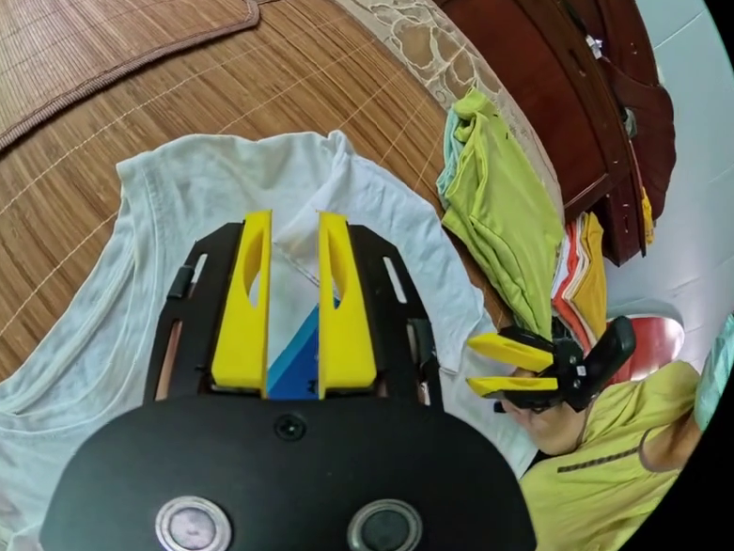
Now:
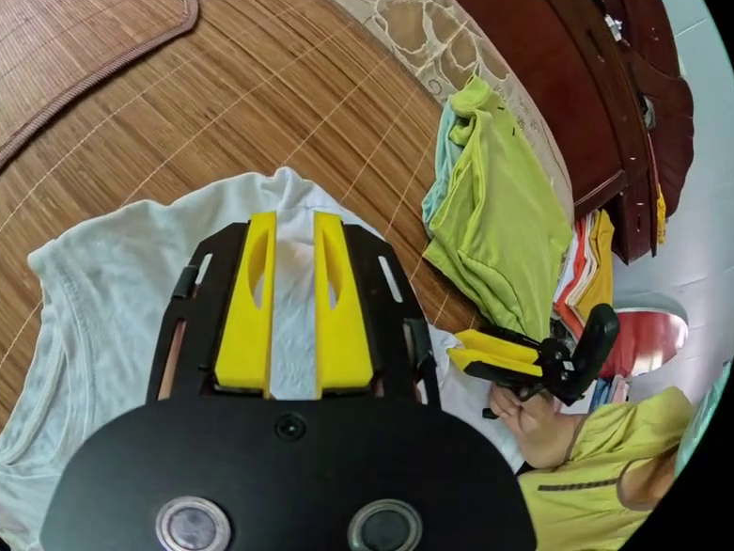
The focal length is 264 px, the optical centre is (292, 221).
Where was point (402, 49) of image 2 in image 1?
[414, 64]
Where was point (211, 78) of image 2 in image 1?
[275, 64]
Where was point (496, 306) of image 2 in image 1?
[503, 276]
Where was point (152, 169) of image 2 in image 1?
[235, 118]
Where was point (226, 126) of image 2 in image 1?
[289, 100]
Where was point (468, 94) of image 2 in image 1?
[468, 101]
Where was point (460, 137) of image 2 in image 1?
[463, 136]
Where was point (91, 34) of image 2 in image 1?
[172, 12]
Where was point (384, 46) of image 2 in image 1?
[400, 61]
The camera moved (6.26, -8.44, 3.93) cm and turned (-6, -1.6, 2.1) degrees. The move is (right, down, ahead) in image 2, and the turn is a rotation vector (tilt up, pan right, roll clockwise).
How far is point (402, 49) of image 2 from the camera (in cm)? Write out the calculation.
In image 1: (414, 64)
Lens distortion: too large to triangulate
Depth ~ 38.1 cm
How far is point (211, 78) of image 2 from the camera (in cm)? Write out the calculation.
In image 1: (275, 64)
Lens distortion: too large to triangulate
Depth ~ 24.5 cm
